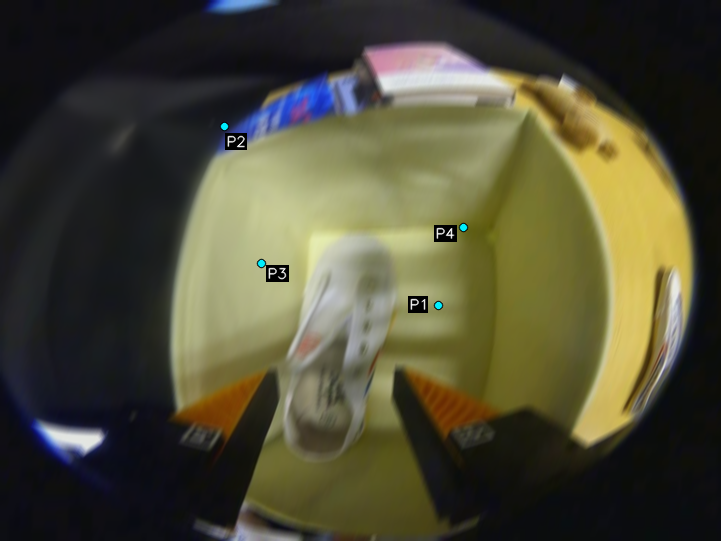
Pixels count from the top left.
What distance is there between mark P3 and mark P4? approx. 18.6 cm
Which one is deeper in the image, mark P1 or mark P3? mark P1
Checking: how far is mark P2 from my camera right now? approx. 58.3 cm
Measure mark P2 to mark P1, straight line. approx. 85.6 cm
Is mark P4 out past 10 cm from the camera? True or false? true
